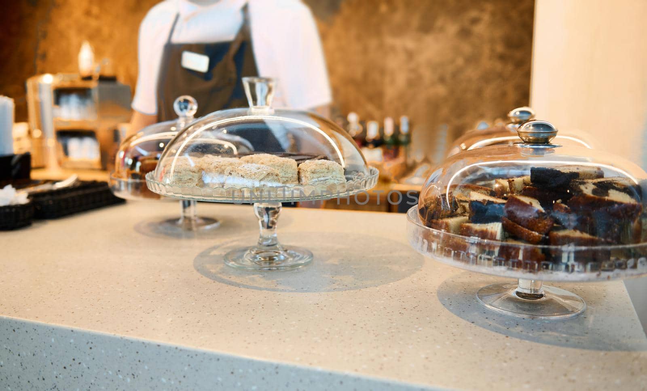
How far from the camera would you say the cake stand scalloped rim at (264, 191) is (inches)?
42.3 inches
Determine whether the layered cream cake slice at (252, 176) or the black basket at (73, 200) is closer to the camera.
the layered cream cake slice
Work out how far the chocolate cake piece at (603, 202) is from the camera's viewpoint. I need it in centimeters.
91.2 centimeters
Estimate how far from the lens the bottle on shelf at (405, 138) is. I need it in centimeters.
308.4 centimeters
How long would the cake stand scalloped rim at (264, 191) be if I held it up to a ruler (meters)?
0.323 meters
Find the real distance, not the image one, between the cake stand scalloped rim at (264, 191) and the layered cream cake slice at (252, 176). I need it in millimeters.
37 millimeters
